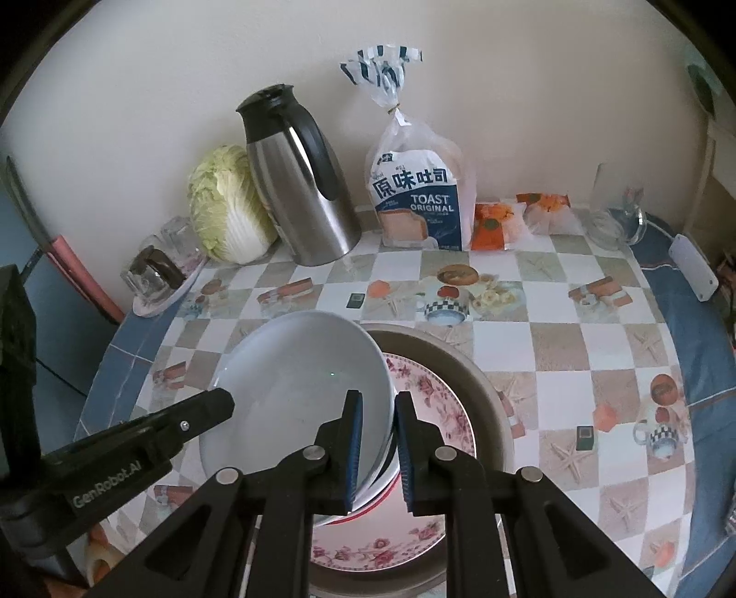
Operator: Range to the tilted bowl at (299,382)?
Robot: 6.4 inches
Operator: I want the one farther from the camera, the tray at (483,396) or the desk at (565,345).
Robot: the desk
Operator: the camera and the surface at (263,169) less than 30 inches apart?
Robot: yes
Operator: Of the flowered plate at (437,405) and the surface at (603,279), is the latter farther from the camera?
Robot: yes
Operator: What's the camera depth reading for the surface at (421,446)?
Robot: 3.3 inches
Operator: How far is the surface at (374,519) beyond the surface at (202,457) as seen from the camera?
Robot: 2.3 inches
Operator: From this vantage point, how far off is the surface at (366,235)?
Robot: 17.6 inches
